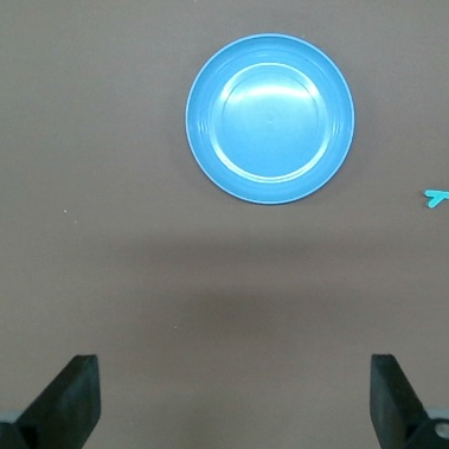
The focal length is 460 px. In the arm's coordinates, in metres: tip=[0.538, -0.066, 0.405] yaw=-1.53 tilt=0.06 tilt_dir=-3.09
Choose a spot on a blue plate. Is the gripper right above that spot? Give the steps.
Blue plate: pixel (270, 108)
Where the gripper would land: (256, 196)
Gap right in the image ≈ 0.018 m
Gap up in the image ≈ 0.104 m
Image right, in the arm's axes = (cos(yaw), sin(yaw)) = (cos(-1.53), sin(-1.53)) = (0.041, -0.999)
Image up, in the arm's axes = (-sin(yaw), cos(yaw)) = (0.999, 0.041)
Move = gap right × image right + gap up × image up = 0.018 × (0.041, -0.999) + 0.104 × (0.999, 0.041) = (0.105, -0.014) m
Target = tip + move = (0.538, -0.066) + (0.105, -0.014) = (0.643, -0.080) m
Length of the move = √(0.105² + (-0.014)²) = 0.106 m
Lined up (within 0.02 m)? 0.106 ≥ 0.02, so no
